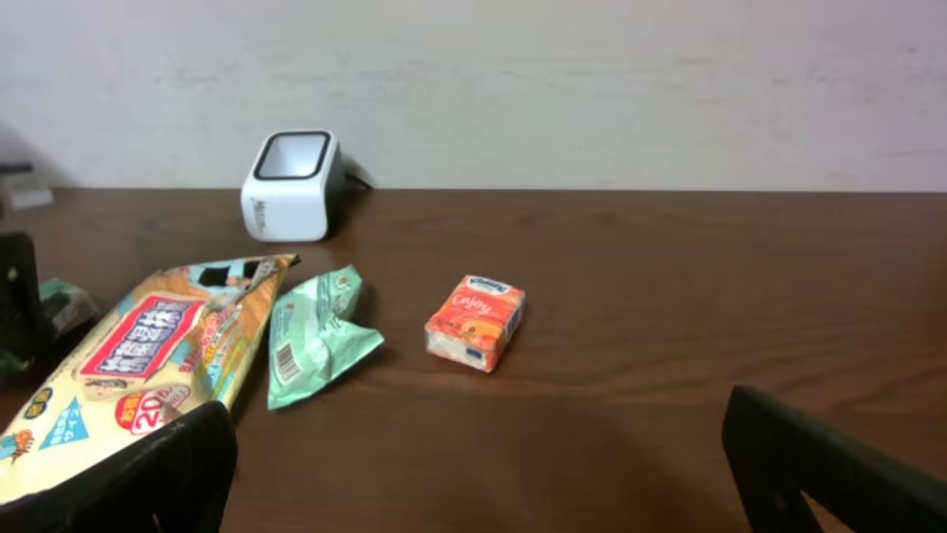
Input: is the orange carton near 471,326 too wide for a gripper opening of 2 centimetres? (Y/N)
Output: Y.
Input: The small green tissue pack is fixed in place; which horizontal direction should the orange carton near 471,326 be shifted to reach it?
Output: Left.
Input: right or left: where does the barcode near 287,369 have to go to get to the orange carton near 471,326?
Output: Right.
